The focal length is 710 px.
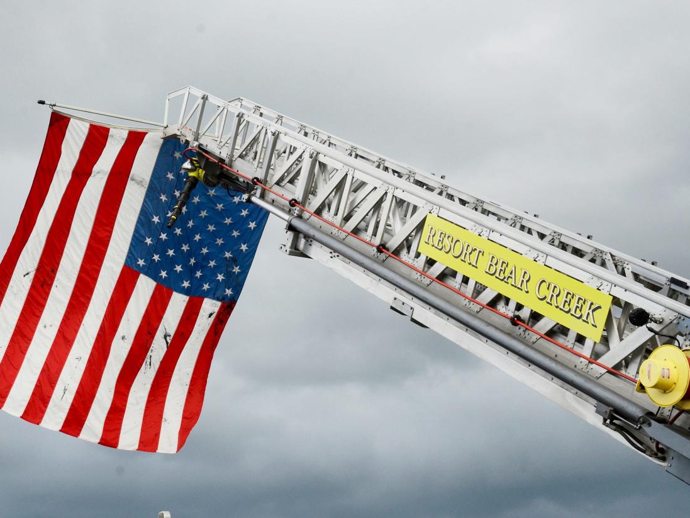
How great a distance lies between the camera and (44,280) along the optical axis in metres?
14.2

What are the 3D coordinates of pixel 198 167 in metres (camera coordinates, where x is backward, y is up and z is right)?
(-13.27, 1.70, -2.73)

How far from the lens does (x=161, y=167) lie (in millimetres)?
14459

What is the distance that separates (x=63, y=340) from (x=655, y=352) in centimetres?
1125

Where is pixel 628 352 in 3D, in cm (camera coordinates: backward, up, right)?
(-696, -90, 274)

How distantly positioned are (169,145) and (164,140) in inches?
5.9

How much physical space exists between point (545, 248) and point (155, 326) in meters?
9.14

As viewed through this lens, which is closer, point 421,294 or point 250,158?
point 421,294

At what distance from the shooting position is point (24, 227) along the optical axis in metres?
14.3

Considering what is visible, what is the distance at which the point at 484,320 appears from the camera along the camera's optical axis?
8398 millimetres

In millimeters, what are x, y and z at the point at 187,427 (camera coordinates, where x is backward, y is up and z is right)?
(-14447, -3423, -3206)

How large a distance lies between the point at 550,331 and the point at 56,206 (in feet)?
34.3

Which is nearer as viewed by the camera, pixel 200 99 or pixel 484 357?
pixel 484 357

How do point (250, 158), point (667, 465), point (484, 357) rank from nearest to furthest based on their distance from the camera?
1. point (667, 465)
2. point (484, 357)
3. point (250, 158)

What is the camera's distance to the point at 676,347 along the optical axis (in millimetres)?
6340

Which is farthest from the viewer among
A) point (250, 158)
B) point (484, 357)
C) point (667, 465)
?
point (250, 158)

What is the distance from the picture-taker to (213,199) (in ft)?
48.9

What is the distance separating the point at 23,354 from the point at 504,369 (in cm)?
992

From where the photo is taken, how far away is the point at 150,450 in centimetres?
1399

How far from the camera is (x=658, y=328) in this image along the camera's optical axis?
21.9ft

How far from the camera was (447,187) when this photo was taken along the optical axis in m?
12.2

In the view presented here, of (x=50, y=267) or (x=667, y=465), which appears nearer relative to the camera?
(x=667, y=465)

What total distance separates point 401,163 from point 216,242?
469 centimetres
